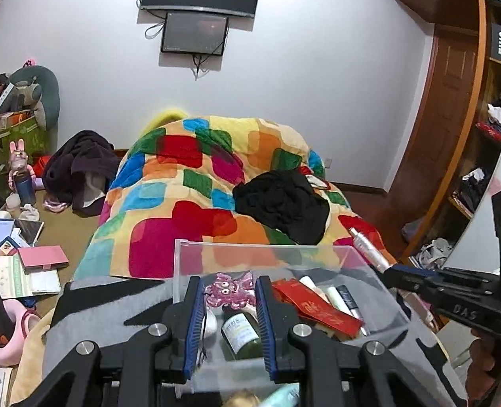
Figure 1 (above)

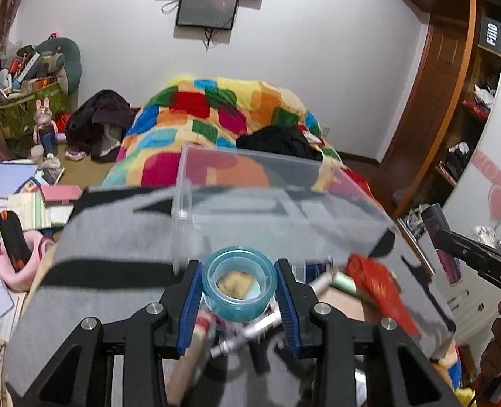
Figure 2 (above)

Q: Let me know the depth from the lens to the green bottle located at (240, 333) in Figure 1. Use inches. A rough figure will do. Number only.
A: 8
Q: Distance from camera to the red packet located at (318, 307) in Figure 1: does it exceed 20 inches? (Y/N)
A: N.
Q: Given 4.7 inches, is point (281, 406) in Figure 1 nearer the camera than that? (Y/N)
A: N.
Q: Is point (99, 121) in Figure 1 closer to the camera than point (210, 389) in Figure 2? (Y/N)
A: N.
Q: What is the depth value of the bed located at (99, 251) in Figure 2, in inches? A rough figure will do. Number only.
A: 8
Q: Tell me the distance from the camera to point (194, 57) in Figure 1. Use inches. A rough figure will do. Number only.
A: 54
